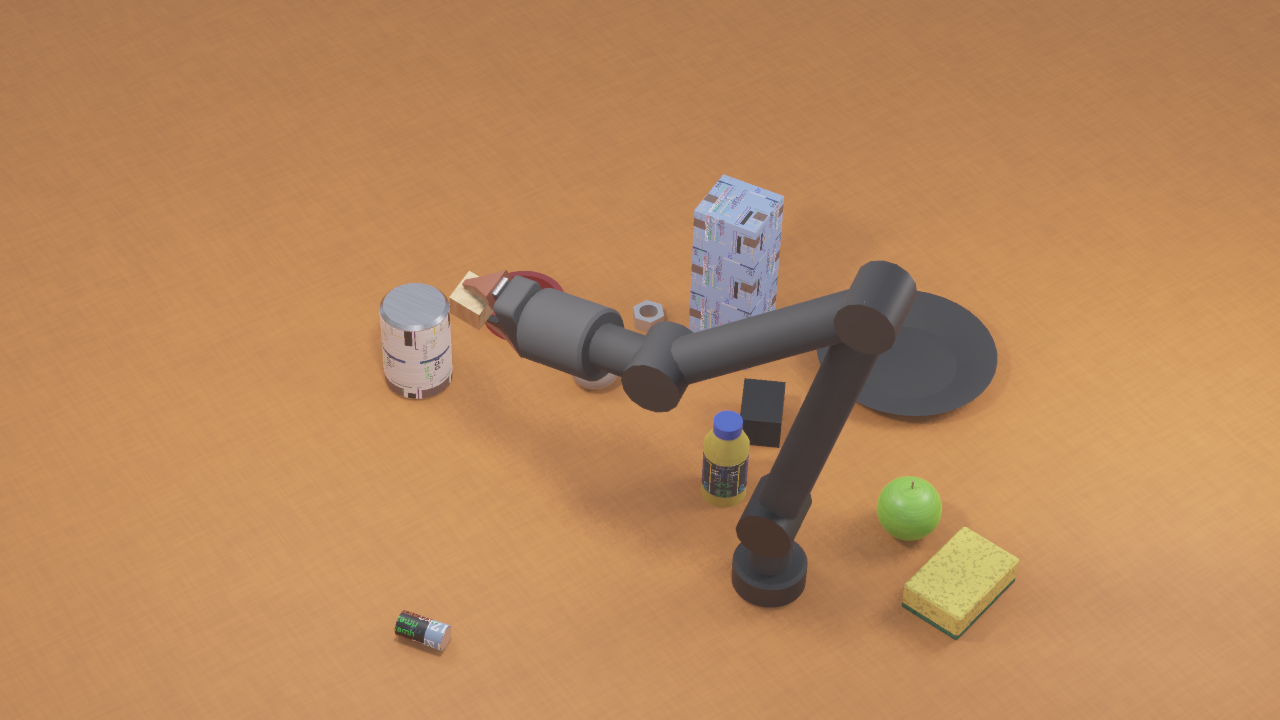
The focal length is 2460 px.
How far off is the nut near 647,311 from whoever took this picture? 2.75 m
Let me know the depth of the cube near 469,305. 2.35 m
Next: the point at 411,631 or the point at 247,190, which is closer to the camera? the point at 411,631
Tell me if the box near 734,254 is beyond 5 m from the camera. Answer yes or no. no
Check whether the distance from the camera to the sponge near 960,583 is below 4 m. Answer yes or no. yes
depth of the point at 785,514 2.37 m
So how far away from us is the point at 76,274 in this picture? 2.78 m
